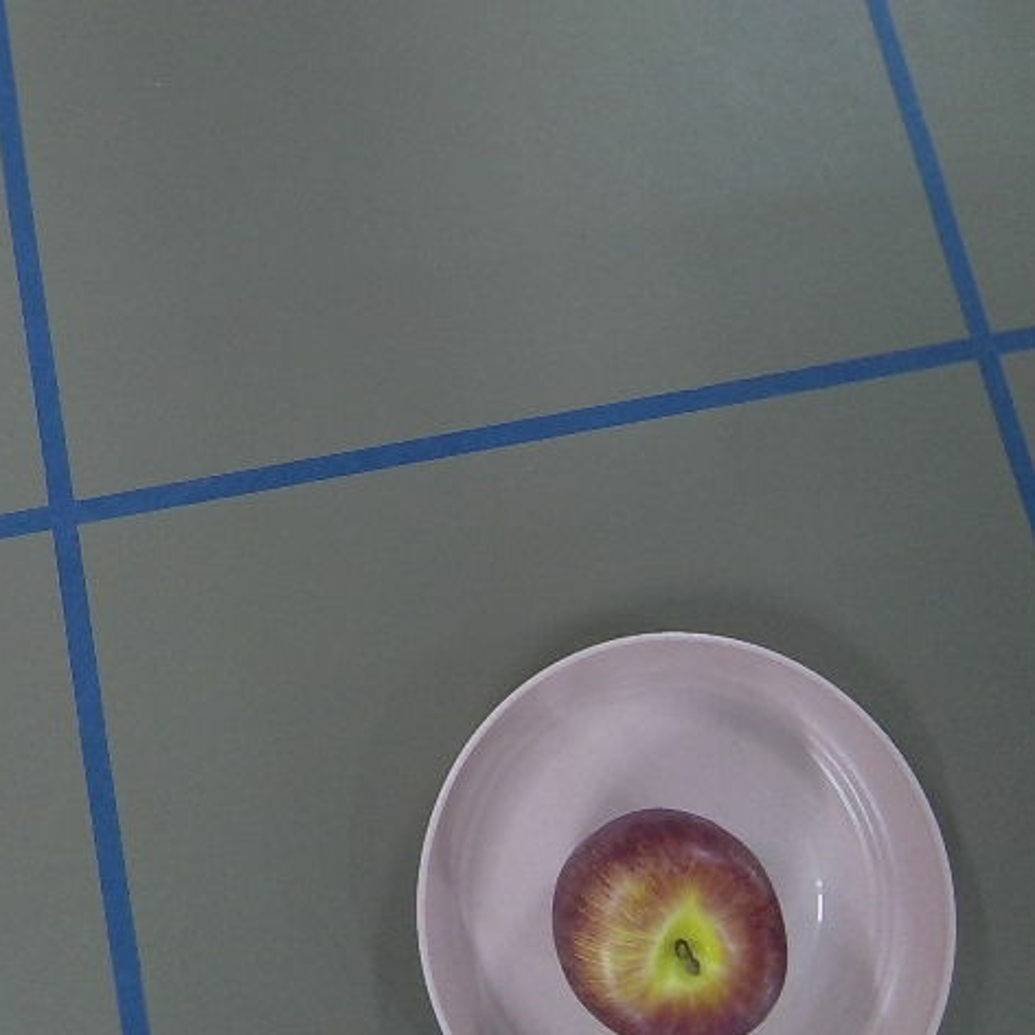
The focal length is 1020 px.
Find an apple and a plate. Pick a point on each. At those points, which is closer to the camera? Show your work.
Apple: pixel (665, 908), depth ≈ 33.0 cm
Plate: pixel (709, 724), depth ≈ 41.0 cm
Comparison: 33.0 < 41.0
Answer: apple
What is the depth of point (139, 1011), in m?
0.386
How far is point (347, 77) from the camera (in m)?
0.459
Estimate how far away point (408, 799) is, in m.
0.404
